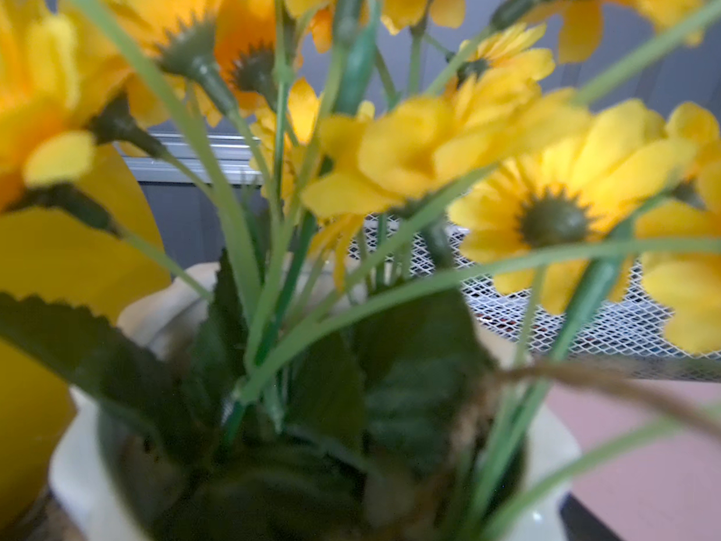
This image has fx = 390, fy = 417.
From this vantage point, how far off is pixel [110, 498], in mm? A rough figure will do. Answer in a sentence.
The photo places pixel [110, 498] at a depth of 75 millimeters.

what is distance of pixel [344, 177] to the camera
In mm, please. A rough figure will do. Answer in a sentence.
Judging by eye, pixel [344, 177] is 76 millimeters from the camera.

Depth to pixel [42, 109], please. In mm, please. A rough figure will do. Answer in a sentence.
The depth at pixel [42, 109] is 64 millimeters.

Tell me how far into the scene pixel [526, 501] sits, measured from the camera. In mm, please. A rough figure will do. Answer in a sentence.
In this image, the depth of pixel [526, 501] is roughly 83 millimeters.

